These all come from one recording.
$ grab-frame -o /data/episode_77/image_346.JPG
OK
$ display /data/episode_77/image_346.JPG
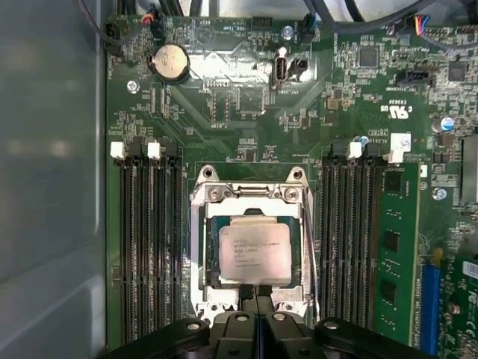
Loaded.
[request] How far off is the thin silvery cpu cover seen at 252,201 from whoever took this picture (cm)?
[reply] 17.9 cm
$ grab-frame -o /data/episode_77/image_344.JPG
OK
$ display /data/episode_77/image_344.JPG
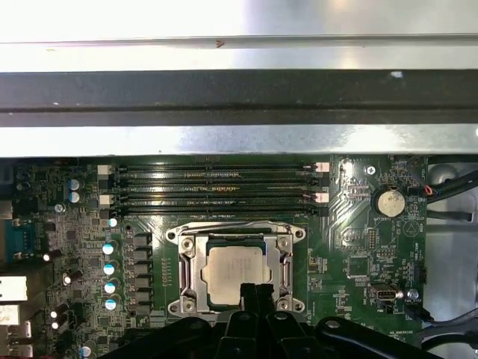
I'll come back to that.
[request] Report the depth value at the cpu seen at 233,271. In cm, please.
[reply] 21.3 cm
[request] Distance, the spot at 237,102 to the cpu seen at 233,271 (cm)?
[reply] 16.9 cm
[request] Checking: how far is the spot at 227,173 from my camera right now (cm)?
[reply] 21.4 cm
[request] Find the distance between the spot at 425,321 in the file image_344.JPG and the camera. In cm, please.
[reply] 20.6 cm
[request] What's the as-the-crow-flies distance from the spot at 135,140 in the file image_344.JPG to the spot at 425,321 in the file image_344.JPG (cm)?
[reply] 23.4 cm
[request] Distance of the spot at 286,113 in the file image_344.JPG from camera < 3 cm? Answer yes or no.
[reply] No
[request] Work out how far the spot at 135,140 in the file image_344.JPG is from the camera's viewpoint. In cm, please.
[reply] 6.6 cm
